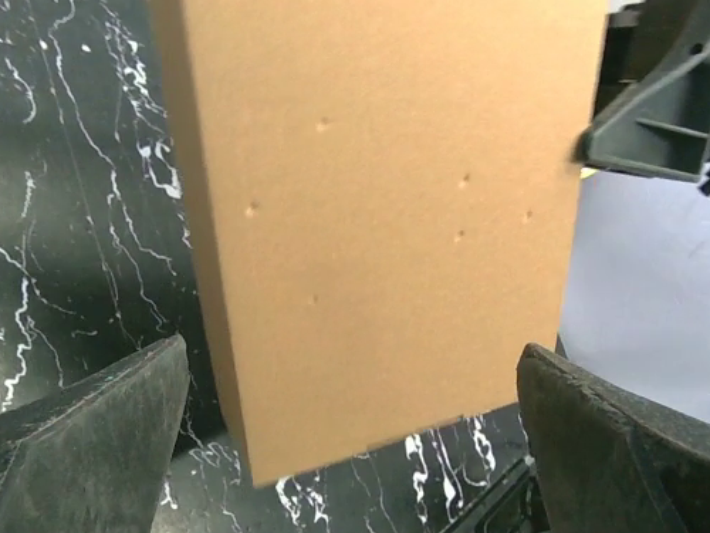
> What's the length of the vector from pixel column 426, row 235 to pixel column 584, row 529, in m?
Approx. 0.163 metres
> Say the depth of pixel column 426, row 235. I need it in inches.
Approx. 9.9 inches
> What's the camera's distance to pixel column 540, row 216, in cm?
Approx. 27.3 centimetres
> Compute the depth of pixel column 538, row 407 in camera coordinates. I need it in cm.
Approx. 12.9 centimetres
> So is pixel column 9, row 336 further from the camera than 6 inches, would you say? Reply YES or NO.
YES
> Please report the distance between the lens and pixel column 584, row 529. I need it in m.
Approx. 0.102 metres
